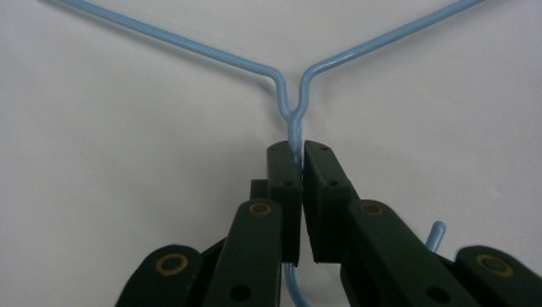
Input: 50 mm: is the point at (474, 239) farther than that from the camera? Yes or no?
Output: Yes
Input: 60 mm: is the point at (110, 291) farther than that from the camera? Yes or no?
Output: Yes
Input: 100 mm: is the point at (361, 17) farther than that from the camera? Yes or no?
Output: Yes
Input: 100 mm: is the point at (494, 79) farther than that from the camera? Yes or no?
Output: Yes
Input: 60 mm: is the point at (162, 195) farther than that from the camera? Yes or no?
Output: Yes
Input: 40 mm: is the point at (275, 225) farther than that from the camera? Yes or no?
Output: Yes
